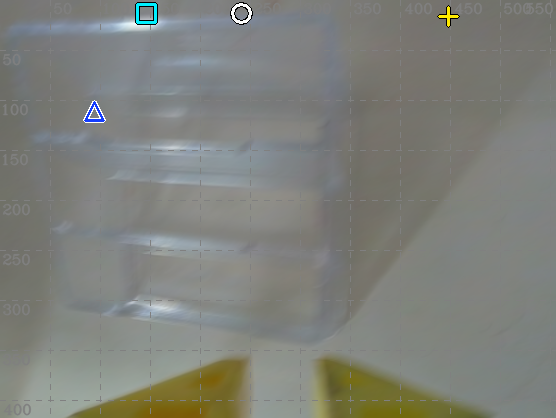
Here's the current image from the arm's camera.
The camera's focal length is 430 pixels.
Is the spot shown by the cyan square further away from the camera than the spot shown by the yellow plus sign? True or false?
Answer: True.
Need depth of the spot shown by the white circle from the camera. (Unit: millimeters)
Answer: ~177 mm.
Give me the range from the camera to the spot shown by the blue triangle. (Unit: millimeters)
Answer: ~201 mm.
